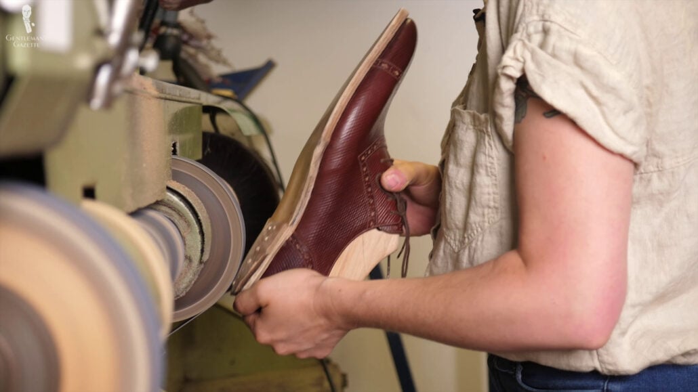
What's the camera depth reading for the shoe lace? Roughly is fine. Use a full sentence.
Measured from the camera, the shoe lace is 84 cm away.
What's the camera depth reading for the point at (622, 160)? Roughly is fine. Use a full sentence.
Measured from the camera, the point at (622, 160) is 58 cm away.
What's the camera depth reading for the buffing wheel at (219, 237)? Roughly is fine. Use a full sentence.
Measured from the camera, the buffing wheel at (219, 237) is 83 cm away.
What's the camera depth reading for the shoe sole? Roughly is fine. Use a full sentence.
Measured from the camera, the shoe sole is 79 cm away.
What's the camera depth reading for the point at (1, 200)? Roughly is fine. Use a full sentence.
Measured from the camera, the point at (1, 200) is 48 cm away.
What's the camera depth reading for the burgundy leather shoe at (342, 179)? Roughly is fine. Use a full sentence.
Measured from the camera, the burgundy leather shoe at (342, 179) is 80 cm away.
